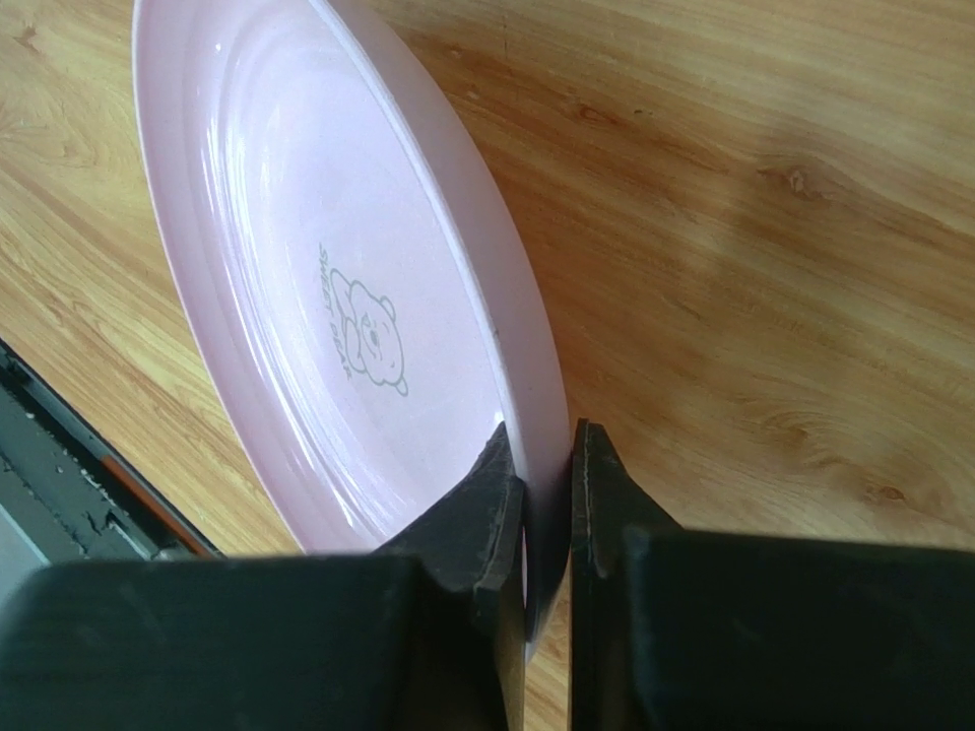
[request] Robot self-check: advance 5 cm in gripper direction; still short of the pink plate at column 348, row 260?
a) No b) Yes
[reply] b
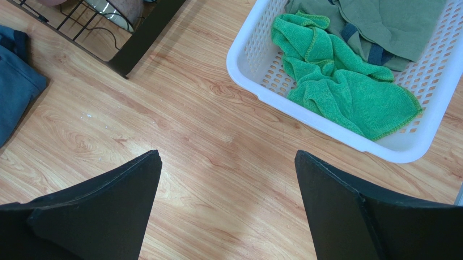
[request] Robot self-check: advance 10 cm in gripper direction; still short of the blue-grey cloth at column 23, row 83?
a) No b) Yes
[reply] b
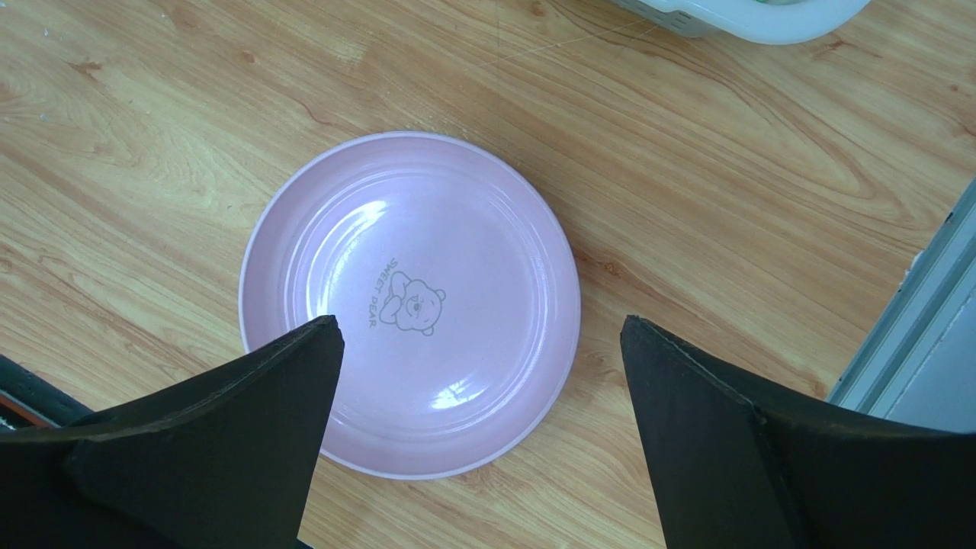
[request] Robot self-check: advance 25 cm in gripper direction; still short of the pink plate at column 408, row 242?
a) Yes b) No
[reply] b
